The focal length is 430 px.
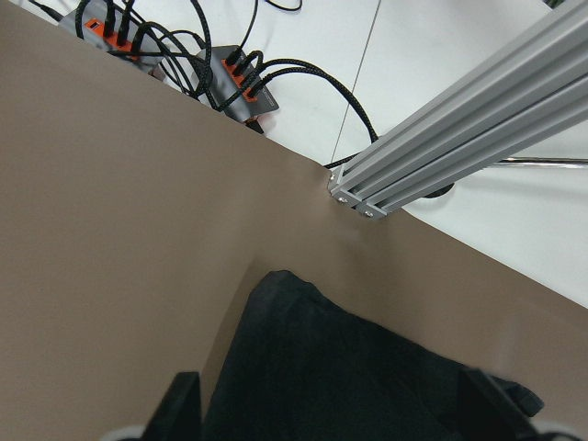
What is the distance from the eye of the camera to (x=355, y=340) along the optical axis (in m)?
0.398

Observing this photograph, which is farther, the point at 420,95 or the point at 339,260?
the point at 420,95

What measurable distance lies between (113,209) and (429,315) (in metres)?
0.321

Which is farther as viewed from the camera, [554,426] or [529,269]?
[529,269]

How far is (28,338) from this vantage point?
0.970ft

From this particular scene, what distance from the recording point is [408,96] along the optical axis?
652 millimetres

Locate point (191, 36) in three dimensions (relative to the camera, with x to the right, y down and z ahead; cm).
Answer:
(-12.1, -21.9, 50.1)

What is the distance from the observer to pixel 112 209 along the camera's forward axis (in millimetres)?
346

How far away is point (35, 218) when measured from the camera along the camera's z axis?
32.1 cm

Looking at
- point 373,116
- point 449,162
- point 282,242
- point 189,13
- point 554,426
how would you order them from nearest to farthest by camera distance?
point 449,162
point 282,242
point 554,426
point 189,13
point 373,116

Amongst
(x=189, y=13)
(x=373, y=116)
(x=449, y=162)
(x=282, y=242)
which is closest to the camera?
(x=449, y=162)

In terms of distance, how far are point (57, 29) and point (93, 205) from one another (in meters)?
0.162

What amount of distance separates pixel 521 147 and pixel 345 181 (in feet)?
0.514

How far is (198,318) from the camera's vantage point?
0.349 meters

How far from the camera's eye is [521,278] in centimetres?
51.3

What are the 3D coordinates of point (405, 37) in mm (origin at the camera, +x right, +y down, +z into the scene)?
(180, -301, 693)

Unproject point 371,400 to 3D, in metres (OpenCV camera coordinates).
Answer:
(0.069, 0.159, 0.384)

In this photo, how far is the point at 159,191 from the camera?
1.202 ft

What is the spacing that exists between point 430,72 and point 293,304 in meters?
0.499

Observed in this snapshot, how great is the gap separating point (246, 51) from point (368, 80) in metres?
0.188

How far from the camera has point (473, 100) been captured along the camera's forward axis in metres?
0.278

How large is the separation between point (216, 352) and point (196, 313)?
35mm

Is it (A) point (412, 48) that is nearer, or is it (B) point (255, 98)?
(B) point (255, 98)
